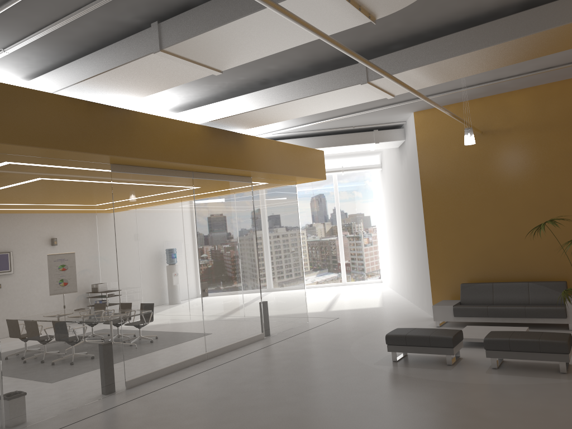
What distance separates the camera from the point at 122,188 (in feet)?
24.4

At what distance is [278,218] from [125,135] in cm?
458

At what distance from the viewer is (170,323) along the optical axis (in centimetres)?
795

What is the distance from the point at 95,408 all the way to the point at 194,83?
4.85 m

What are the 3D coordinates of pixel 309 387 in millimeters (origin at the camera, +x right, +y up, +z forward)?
(310, -2267, 6475)

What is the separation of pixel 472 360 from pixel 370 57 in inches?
182

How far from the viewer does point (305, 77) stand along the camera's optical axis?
789cm

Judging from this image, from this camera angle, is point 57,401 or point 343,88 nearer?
point 57,401

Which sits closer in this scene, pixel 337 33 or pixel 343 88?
pixel 337 33

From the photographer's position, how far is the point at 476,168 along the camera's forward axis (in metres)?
10.2

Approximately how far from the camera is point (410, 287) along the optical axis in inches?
514

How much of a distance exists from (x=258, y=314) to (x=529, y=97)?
6.81 meters

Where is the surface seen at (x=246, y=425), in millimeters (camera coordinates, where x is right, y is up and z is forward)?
(-431, -2275, 5344)

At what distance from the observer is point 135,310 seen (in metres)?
7.41

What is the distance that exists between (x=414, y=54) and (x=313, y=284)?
1334 centimetres

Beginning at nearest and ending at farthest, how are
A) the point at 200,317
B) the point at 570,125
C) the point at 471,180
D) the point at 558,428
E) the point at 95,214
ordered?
the point at 558,428, the point at 95,214, the point at 200,317, the point at 570,125, the point at 471,180

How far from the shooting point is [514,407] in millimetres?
5199

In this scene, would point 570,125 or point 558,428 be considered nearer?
point 558,428

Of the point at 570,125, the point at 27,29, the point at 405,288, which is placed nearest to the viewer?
the point at 27,29

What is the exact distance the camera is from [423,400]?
18.5 feet

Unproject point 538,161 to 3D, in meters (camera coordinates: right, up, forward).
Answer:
(4.88, 1.03, 9.58)

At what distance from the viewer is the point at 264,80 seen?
789 cm

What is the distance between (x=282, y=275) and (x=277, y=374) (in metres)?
3.64
